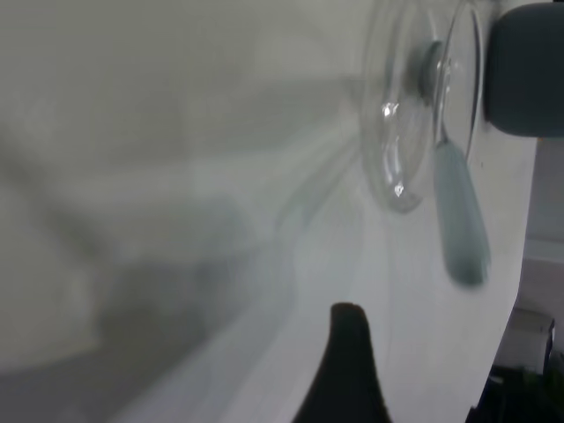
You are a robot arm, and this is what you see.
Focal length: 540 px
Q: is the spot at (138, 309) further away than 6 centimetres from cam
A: Yes
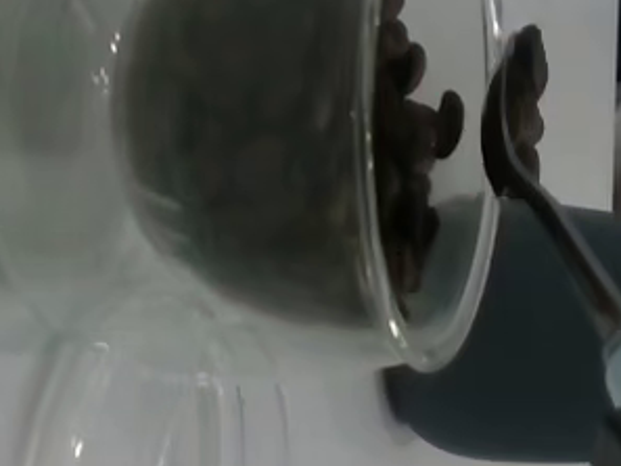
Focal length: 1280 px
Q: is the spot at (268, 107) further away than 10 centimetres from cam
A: Yes
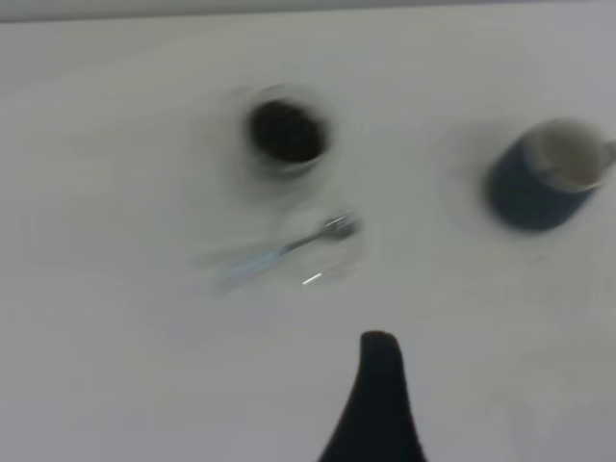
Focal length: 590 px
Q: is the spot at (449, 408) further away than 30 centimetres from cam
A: Yes
